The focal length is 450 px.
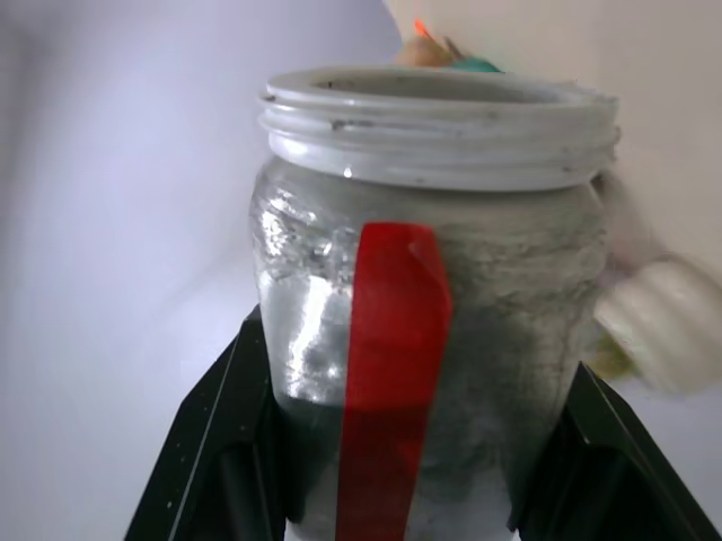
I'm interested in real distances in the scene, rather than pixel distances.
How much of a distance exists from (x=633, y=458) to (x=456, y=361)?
0.092ft

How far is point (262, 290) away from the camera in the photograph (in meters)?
0.06

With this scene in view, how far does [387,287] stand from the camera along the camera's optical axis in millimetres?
52

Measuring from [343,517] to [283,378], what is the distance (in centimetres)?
2.2

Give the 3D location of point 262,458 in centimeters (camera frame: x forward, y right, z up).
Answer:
(5.9, -1.3, -2.5)

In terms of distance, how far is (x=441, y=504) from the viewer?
61 millimetres

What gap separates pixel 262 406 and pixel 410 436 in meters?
0.02

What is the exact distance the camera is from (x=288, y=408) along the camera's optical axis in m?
0.06

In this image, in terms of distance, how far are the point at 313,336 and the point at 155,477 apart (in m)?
0.03

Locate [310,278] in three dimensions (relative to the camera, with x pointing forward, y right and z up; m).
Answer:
(0.056, -0.006, -0.001)

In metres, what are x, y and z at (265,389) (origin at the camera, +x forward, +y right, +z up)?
(0.062, -0.013, -0.016)

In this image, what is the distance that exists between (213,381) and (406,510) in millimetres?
33

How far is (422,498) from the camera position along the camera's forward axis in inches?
2.35

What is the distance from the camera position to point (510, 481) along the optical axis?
0.06m

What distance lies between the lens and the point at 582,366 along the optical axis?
0.07 m

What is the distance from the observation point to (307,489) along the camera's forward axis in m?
0.06

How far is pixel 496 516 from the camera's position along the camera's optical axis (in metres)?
0.07

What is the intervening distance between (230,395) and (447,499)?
33 mm
